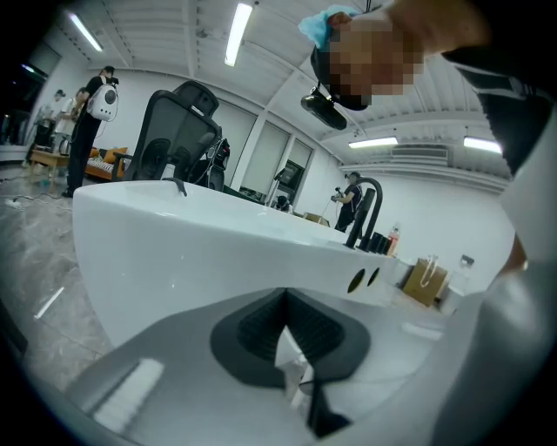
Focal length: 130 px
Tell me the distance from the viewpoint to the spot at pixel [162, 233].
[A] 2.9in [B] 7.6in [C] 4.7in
C
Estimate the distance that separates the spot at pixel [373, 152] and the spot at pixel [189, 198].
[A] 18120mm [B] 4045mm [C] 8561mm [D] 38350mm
B
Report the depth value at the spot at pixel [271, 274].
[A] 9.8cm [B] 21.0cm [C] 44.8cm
B
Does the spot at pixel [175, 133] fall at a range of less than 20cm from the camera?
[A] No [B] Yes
A
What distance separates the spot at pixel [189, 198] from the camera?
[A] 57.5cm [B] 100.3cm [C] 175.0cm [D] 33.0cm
A
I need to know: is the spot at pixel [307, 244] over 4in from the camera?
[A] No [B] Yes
B
